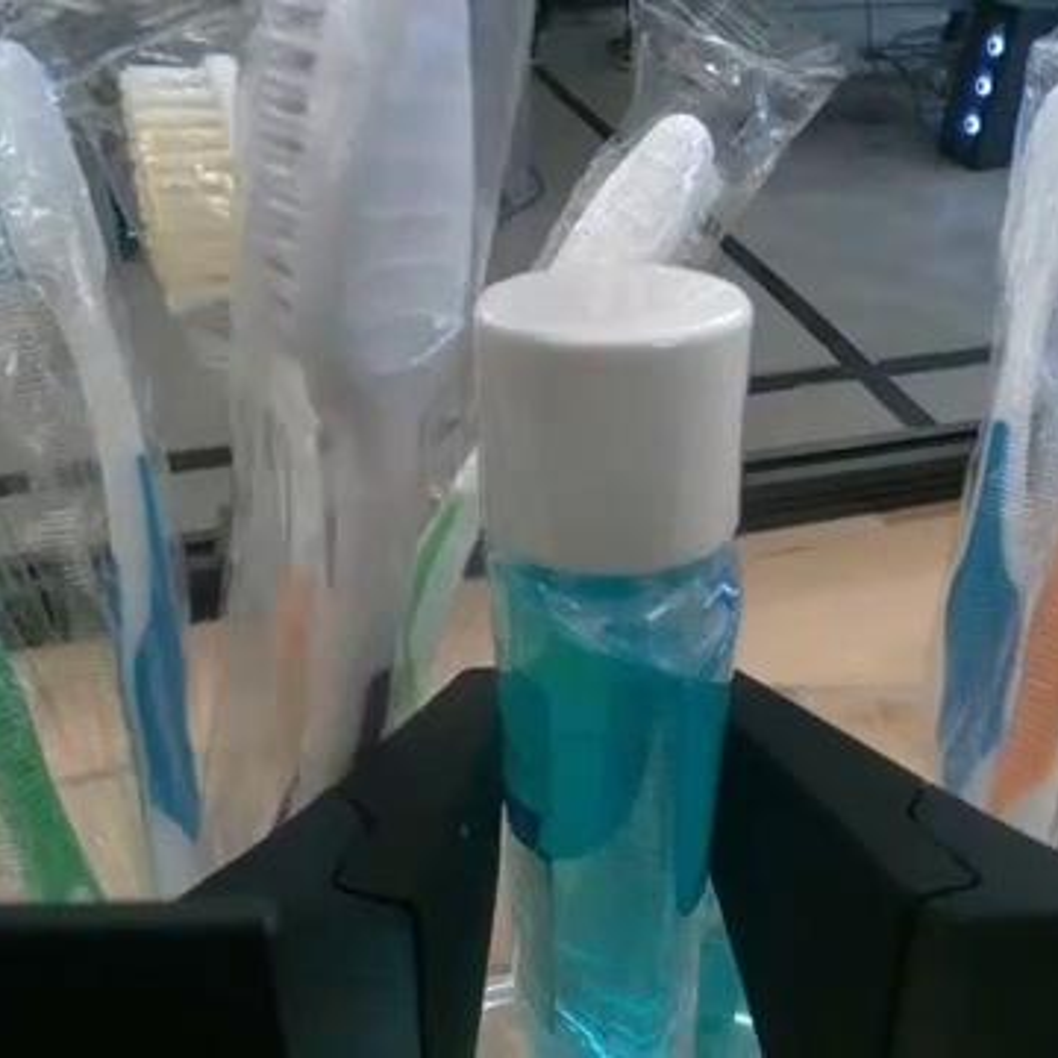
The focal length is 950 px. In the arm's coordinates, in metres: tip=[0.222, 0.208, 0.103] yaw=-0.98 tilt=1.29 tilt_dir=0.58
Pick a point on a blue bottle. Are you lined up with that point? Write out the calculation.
Blue bottle: at (606, 706)
Going straight down, the gripper lands at: (605, 703)
Offset right in the picture ≈ -0.003 m
Offset up in the picture ≈ -0.023 m
Picture right, in the arm's axes = (cos(yaw), sin(yaw)) = (cos(-0.98), sin(-0.98)) = (0.557, -0.830)
Picture up, in the arm's axes = (-sin(yaw), cos(yaw)) = (0.830, 0.557)
Move = offset right × picture right + offset up × picture up = -0.003 × (0.557, -0.830) + (-0.023) × (0.830, 0.557) = (-0.021, -0.010) m
Target = tip + move = (0.222, 0.208) + (-0.021, -0.010) = (0.201, 0.198) m
Distance to move = √((-0.021)² + (-0.010)²) = 0.023 m
Lined up (within 0.02 m)? 0.023 ≥ 0.02, so no
